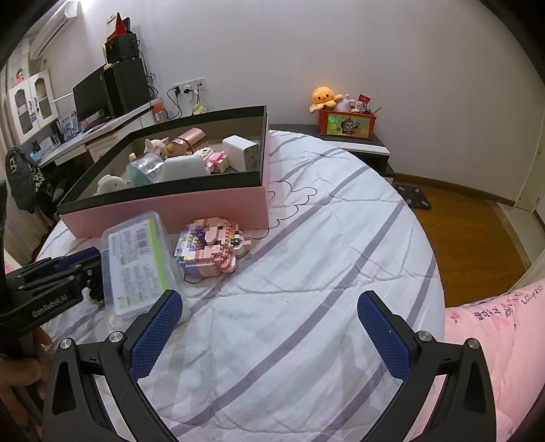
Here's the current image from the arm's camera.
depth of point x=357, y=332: 0.119 m
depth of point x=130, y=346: 0.059 m
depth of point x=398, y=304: 0.128 m
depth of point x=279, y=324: 0.130 m
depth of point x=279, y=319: 0.132 m
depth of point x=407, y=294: 0.131 m
